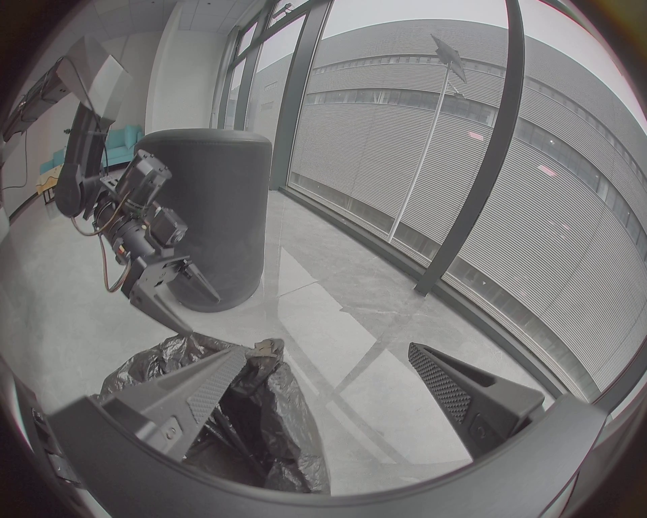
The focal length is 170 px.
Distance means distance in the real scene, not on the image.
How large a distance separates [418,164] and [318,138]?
773mm

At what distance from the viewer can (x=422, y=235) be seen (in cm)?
80.3

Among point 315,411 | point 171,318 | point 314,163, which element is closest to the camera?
point 171,318

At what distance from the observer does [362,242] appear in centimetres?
100.3

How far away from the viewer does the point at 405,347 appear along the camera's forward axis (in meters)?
0.479

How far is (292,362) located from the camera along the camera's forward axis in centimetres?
38.9

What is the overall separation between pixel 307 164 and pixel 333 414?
1475mm

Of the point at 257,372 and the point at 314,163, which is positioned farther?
the point at 314,163

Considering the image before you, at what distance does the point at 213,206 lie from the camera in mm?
282

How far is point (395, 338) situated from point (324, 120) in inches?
53.88

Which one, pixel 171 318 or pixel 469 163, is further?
pixel 469 163

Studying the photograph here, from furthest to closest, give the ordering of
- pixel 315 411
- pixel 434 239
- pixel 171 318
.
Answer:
pixel 434 239 > pixel 315 411 > pixel 171 318

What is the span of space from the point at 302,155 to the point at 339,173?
44.5cm

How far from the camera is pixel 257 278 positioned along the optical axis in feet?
1.699

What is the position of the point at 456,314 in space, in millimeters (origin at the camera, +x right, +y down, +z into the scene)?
(603, 249, 646)

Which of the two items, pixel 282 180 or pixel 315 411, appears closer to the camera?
pixel 315 411

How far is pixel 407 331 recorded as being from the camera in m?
0.531

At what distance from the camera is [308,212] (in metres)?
1.263

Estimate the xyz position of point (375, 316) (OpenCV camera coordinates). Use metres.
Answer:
(0.180, 0.198, 0.568)

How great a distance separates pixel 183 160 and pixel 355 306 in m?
0.610

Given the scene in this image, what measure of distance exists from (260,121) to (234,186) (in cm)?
203.7

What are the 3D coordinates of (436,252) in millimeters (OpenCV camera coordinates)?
(565, -37, 768)

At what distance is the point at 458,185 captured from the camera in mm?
608
